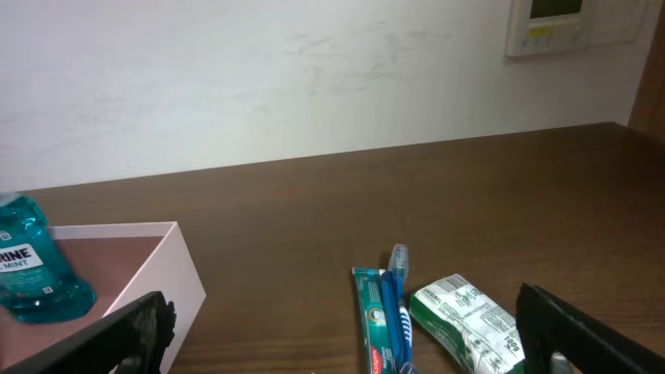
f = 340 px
Q: To close the sideways distance to the blue mouthwash bottle at column 47, row 296, should the arm shift right or left as seen by the wrist camera?
1) right 2) left
A: 2
Q: Which direction, right or left, must x grow across the image so that the blue mouthwash bottle at column 47, row 296 gets a larger x than the toothpaste tube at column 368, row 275?
1) left 2) right
A: 1
Q: Suppose two copies of the green-and-white packet at column 458, row 315 slid sideways at the same speed in opposite directions. Which way, left or right, is the one that exits the photo last going?
1) right 2) left
A: 2
Q: If the green-and-white packet at column 458, row 315 slid straight toward the gripper, which way would it move across this image, right or left?
1) right 2) left
A: 2
